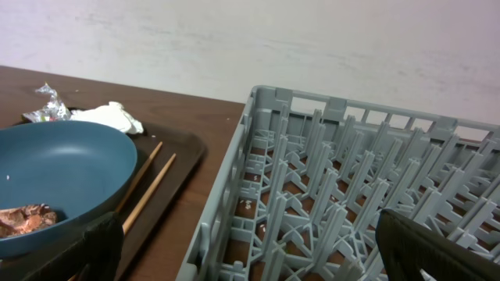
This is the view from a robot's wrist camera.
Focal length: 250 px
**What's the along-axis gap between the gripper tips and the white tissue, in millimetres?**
325 millimeters

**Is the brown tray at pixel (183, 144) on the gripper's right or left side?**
left

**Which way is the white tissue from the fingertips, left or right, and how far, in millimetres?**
left 230 millimeters

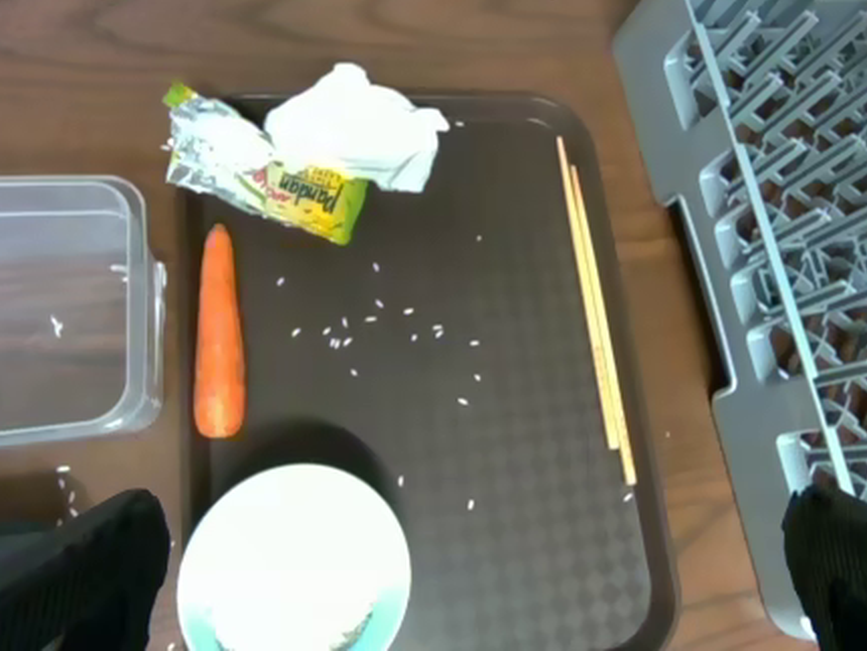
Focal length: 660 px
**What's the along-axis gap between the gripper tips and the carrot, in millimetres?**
265 millimeters

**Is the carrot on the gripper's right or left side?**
left

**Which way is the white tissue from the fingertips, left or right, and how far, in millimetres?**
left 88 millimeters

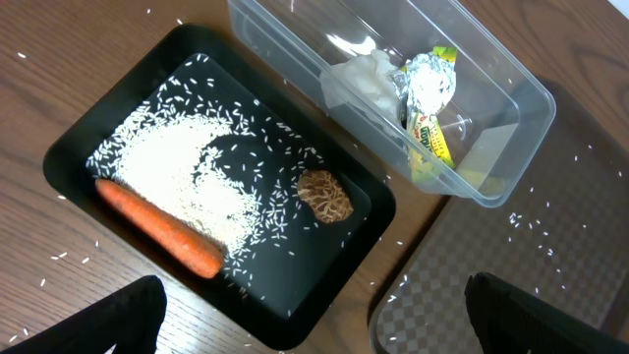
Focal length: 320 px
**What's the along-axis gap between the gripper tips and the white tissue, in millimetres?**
286 millimeters

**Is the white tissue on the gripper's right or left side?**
right

